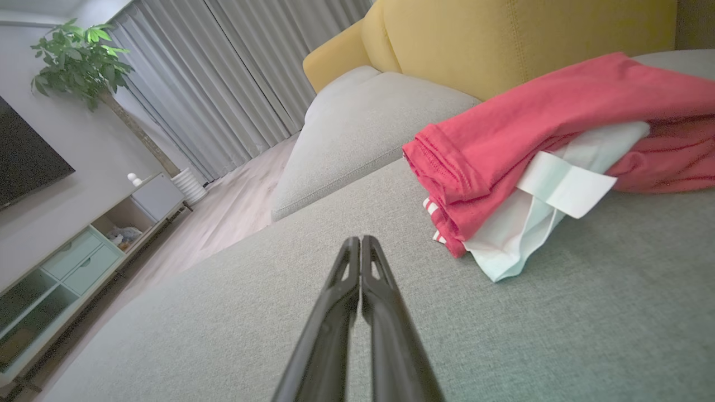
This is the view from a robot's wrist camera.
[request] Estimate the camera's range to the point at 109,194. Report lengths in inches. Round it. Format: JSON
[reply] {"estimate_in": 98}
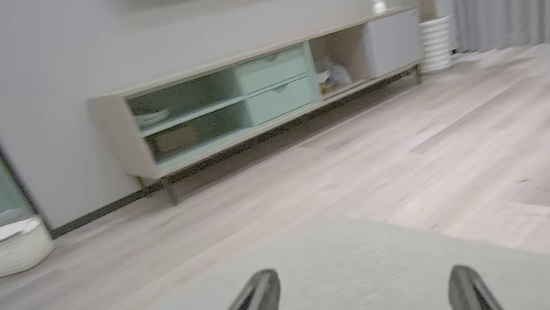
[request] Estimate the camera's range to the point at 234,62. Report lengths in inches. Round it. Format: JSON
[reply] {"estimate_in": 83}
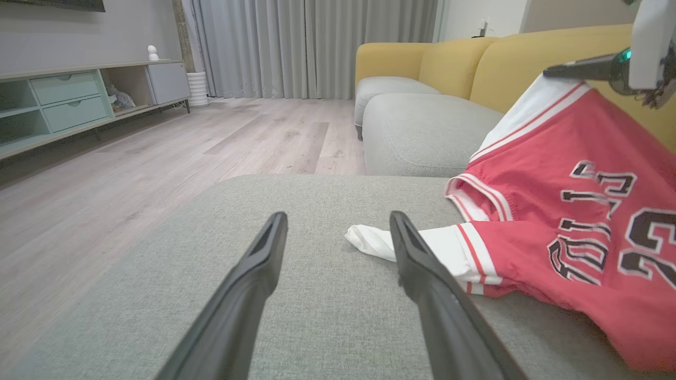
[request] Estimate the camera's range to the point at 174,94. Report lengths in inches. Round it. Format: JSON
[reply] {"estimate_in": 91}
